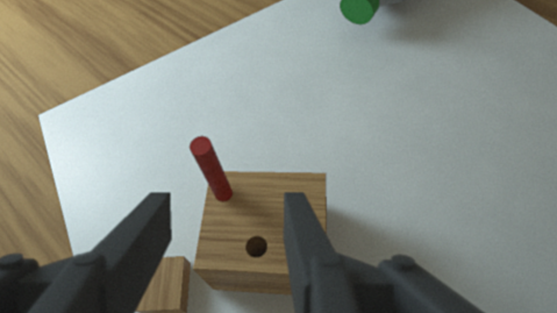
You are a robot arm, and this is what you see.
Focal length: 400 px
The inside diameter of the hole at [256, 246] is 1.2 cm.
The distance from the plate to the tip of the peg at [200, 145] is 5.4 cm.
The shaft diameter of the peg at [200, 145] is 1.1 cm.
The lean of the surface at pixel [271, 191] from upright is 90 deg.
